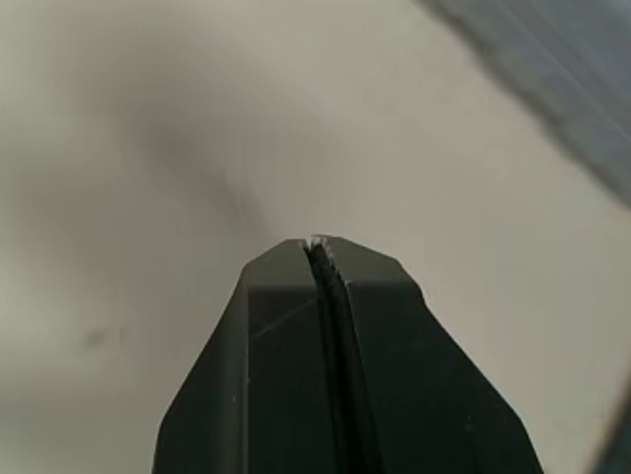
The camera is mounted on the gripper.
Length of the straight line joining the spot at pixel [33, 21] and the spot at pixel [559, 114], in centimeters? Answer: Approximately 12.9 centimeters.
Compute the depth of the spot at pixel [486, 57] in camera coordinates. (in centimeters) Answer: The depth is 19.1 centimeters.
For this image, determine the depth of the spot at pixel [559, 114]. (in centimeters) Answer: The depth is 19.5 centimeters.
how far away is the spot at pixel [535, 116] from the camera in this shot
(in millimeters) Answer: About 193 millimeters from the camera.
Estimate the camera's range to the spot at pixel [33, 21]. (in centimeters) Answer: Somewhere near 14.6 centimeters.
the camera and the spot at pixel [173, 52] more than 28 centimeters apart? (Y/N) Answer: N.
